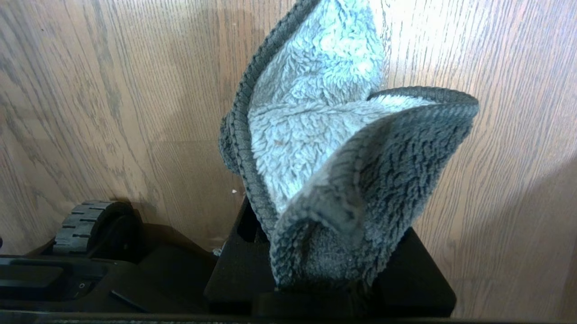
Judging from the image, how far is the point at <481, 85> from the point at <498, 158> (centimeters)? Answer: about 13.1 cm
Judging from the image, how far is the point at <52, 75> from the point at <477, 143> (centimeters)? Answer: about 69.1 cm
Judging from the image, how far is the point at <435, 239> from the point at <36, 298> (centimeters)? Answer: about 61.5 cm
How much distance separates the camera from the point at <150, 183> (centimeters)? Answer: about 53.6 cm
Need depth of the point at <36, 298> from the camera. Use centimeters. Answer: about 34.8 cm
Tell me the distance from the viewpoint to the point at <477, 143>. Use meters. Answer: about 0.466 m
